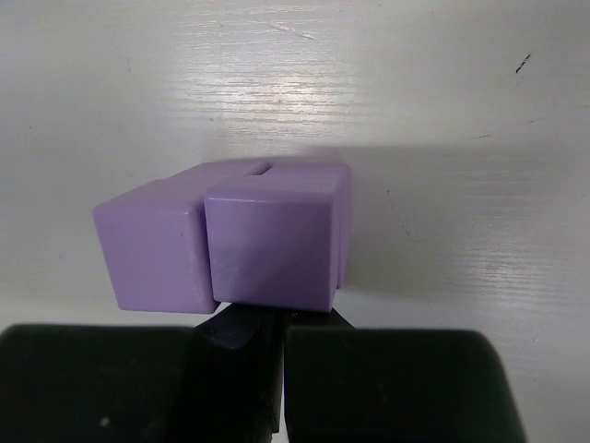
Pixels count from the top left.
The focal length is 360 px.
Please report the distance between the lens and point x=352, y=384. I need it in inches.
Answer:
1.2 in
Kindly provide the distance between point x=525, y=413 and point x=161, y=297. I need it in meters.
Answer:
0.157 m
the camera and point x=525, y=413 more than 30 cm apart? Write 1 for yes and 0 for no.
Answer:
0
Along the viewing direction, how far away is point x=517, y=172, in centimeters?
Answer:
12.2 cm
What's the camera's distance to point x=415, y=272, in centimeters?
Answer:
14.1 cm
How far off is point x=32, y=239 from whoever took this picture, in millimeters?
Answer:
175 mm
